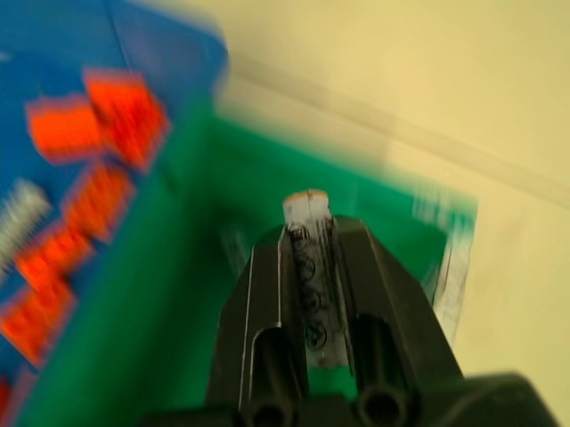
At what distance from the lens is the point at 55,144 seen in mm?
186

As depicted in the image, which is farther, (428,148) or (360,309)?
(428,148)

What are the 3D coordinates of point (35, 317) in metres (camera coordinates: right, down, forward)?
(-0.114, 0.048, 0.161)

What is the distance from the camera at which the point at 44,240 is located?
0.175 m

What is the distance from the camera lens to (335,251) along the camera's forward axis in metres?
0.081

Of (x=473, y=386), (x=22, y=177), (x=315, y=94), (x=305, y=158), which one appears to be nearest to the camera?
(x=473, y=386)

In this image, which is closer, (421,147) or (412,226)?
(412,226)

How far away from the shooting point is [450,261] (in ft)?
0.454

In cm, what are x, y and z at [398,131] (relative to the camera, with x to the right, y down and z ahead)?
(8.3, -5.8, 24.5)

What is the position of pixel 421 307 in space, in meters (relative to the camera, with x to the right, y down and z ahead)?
(0.025, 0.017, 0.063)

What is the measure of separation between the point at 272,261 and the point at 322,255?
0.061 feet

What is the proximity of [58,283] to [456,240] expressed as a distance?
0.593 ft

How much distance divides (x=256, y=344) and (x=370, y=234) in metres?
0.035

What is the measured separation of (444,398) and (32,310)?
180 millimetres

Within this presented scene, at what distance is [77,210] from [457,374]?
0.183m

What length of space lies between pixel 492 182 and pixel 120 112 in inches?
9.83

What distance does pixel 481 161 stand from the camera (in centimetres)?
25.4

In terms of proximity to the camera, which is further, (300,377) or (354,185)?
(354,185)

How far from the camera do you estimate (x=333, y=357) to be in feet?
0.290

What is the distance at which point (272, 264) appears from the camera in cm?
7.6

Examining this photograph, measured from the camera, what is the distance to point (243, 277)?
73 millimetres

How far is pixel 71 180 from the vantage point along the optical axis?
7.41 inches

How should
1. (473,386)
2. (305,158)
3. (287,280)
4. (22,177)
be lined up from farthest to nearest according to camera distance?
1. (22,177)
2. (305,158)
3. (287,280)
4. (473,386)
